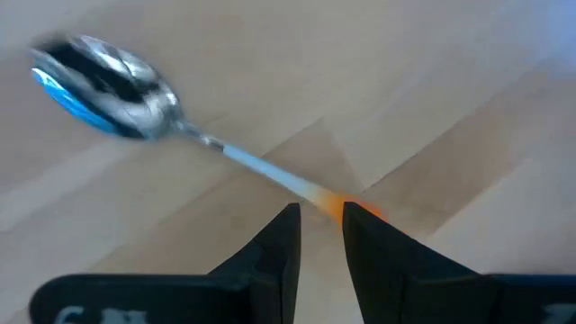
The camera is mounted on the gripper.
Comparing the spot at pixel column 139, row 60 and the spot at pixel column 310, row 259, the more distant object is the spot at pixel column 310, row 259.
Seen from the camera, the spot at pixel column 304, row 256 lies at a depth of 15.2 centimeters.
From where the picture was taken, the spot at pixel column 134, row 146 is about 12.9 centimeters away.
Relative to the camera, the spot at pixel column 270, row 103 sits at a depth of 14.3 centimeters.
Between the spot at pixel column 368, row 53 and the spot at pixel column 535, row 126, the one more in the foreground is the spot at pixel column 368, row 53.
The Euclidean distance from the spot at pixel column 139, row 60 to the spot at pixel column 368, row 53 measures 11.3 centimeters.
